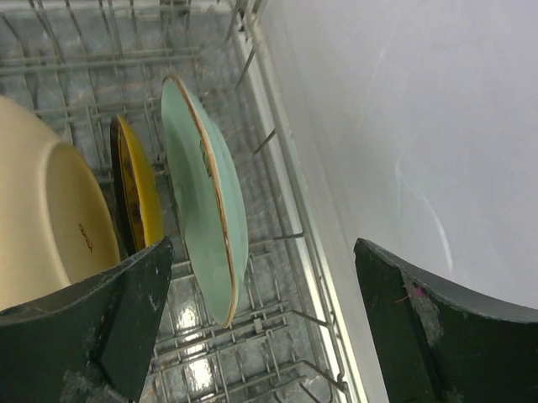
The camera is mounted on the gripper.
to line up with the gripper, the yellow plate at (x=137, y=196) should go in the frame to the right.
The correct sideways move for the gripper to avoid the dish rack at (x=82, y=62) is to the right.
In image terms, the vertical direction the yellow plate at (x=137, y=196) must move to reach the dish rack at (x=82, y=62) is up.
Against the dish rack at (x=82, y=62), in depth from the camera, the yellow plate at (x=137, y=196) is closer.
